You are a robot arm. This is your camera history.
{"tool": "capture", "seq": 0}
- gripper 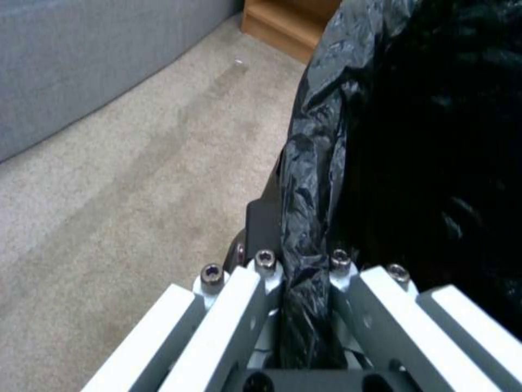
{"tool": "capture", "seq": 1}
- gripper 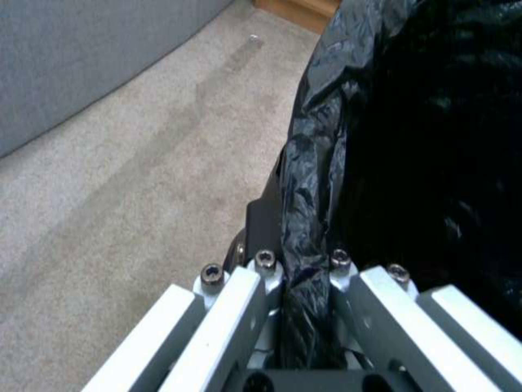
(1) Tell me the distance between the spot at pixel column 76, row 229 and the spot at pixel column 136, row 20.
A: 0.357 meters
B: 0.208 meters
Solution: A
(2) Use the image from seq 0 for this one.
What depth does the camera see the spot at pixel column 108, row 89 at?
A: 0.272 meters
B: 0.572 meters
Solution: B
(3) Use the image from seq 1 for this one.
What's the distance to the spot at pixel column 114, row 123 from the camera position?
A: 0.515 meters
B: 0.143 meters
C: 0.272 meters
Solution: A
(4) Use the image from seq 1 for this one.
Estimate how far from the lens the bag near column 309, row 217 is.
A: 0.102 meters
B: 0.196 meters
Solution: A
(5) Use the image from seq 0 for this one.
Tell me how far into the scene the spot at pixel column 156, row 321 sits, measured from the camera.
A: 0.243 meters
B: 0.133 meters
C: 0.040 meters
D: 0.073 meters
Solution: D
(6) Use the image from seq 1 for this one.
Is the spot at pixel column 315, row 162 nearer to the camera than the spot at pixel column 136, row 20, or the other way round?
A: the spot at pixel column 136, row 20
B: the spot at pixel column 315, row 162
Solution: B
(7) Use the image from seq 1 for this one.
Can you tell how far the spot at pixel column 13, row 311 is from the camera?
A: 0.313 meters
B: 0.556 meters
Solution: A
